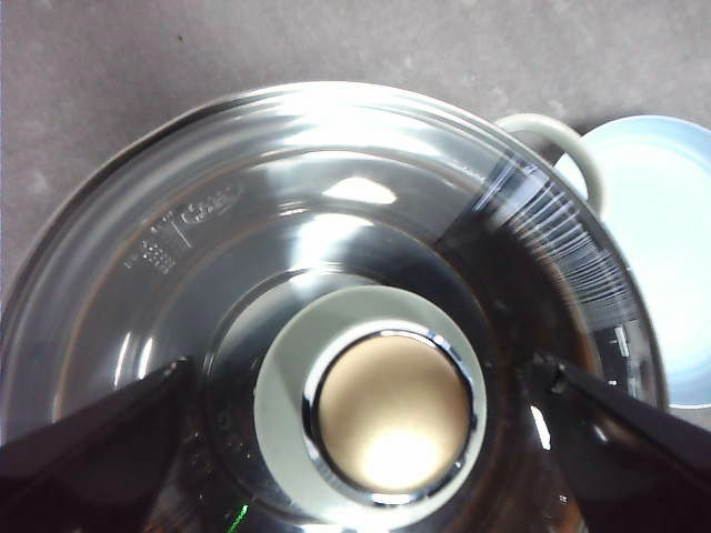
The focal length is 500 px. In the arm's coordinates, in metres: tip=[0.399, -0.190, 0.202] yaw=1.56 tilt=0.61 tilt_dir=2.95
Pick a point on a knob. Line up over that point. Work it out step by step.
Knob: pixel (389, 408)
Where the gripper would land: (363, 368)
Gap right in the image ≈ 0.002 m
Gap up in the image ≈ -0.009 m
Image right, in the arm's axes = (cos(yaw), sin(yaw)) = (cos(1.56), sin(1.56)) = (0.011, 1.000)
Image up, in the arm's axes = (-sin(yaw), cos(yaw)) = (-1.000, 0.011)
Move = gap right · image right + gap up · image up = 0.002 · (0.011, 1.000) + (-0.009) · (-1.000, 0.011) = (0.009, 0.002) m
Goal = tip + move = (0.399, -0.190) + (0.009, 0.002) = (0.408, -0.188) m
Length of the move = √(0.009² + 0.002²) = 0.009 m
Lined up already (within 0.02 m)? 0.009 < 0.02, so yes
